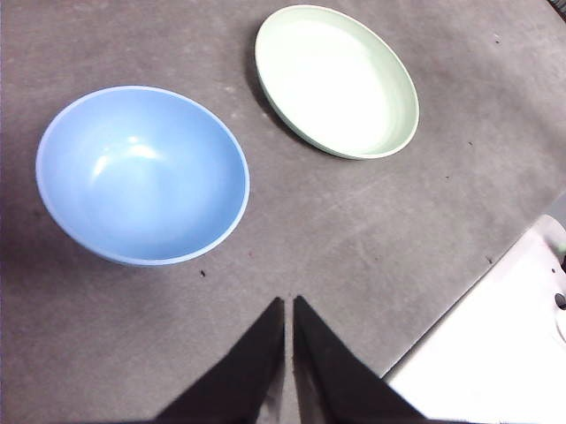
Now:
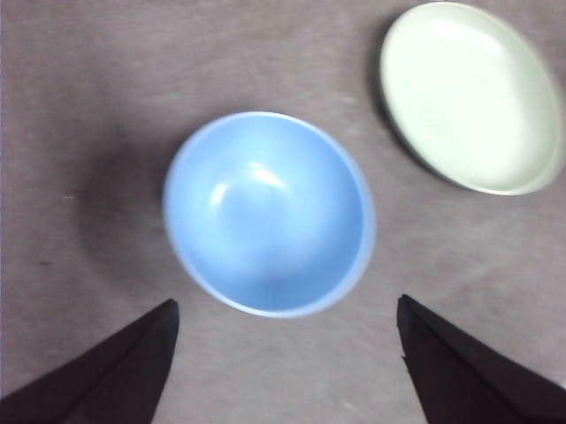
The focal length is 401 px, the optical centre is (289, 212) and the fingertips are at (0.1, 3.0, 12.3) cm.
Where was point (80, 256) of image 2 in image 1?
out of view
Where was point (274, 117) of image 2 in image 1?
[148, 91]
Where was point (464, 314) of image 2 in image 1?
[350, 264]
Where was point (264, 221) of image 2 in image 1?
[146, 192]
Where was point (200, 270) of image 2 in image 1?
[80, 234]
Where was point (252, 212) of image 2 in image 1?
[132, 185]
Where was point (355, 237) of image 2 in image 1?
[238, 194]
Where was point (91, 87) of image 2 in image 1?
out of view
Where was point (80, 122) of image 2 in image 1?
out of view
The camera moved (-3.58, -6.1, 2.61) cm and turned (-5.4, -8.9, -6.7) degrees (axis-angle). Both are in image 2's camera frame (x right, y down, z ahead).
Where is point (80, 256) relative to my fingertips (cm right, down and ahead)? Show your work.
In image 1: out of view, so can't triangulate
Estimated depth ≈ 27.2 cm
Right of the camera = (x - centre x) × depth / focal length = (80 - 289) × 27.2 / 401 = -14.2 cm
Down from the camera = (y - centre y) × depth / focal length = (256 - 212) × 27.2 / 401 = 3.0 cm
From the fingertips = (right, down, depth) - fingertips = (-14.2, 3.0, 27.2) - (0.1, 3.0, 12.3) = (-14.3, 0.0, 14.9) cm
Between the fingers? no
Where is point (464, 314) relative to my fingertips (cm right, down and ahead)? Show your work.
In image 1: (350, 264)
Lens distortion: small
With the camera's turn undone = (350, 264) rotated by (5.4, 8.9, 6.7) degrees = (410, 238)
Disparity in y = 238 - 314 = -76 px
Pixels from centre = 238 - 212 = 26 px
Depth = (focal length × move down - pixels from centre × move ahead) / disparity = (401 × (-6.1) - 26 × 2.61) / (-76) = (-2446.1 - 67.86) / (-76) = -2513.96 / (-76) = 33.1 cm
Right of the camera = (x - centre x) × depth / focal length = (464 - 289) × 33.1 / 401 = 14.4 cm
Down from the camera = (y - centre y) × depth / focal length = (314 - 212) × 33.1 / 401 = 8.4 cm
From the fingertips = (right, down, depth) - fingertips = (14.4, 8.4, 33.1) - (0.1, 3.0, 12.3) = (14.3, 5.4, 20.8) cm
Between the fingers? no
